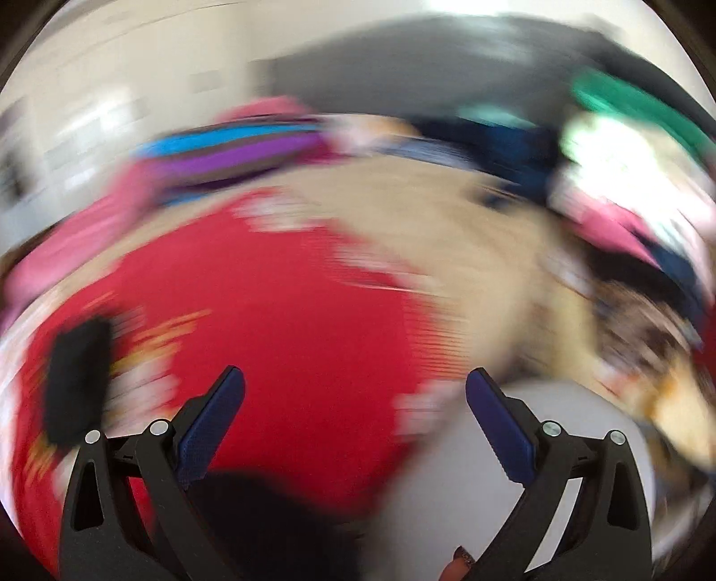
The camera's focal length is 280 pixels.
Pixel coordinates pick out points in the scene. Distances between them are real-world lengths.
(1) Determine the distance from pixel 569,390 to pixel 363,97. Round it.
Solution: 134 centimeters
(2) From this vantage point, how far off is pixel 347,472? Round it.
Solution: 21 centimeters
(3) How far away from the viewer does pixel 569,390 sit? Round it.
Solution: 25 centimeters
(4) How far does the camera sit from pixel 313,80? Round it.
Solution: 117 centimeters
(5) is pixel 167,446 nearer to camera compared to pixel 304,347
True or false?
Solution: True
